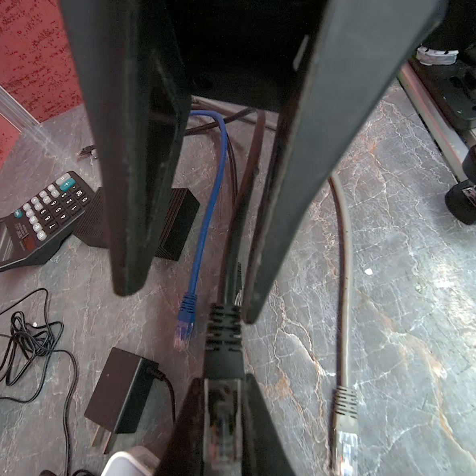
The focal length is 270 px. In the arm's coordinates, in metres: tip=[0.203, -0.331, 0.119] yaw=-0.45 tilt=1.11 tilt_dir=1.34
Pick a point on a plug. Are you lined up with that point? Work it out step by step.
Plug: pixel (222, 356)
Going straight down, the gripper lands at: (286, 413)
Offset right in the image ~ 0.007 m, ignoring height (the point only appears left of the landing spot because of the viewpoint)
Offset up in the image ~ 0.009 m
Image right, in the arm's axes = (cos(yaw), sin(yaw)) = (cos(-0.45), sin(-0.45)) = (0.900, -0.435)
Image up, in the arm's axes = (-sin(yaw), cos(yaw)) = (0.435, 0.900)
Move = offset right * image right + offset up * image up = 0.007 * (0.900, -0.435) + 0.009 * (0.435, 0.900) = (0.010, 0.005) m
Goal = tip + move = (0.203, -0.331) + (0.010, 0.005) = (0.213, -0.326) m
Length of the move = sqrt(0.010**2 + 0.005**2) = 0.011 m
Lined up (within 0.02 m)? 0.011 < 0.02, so yes
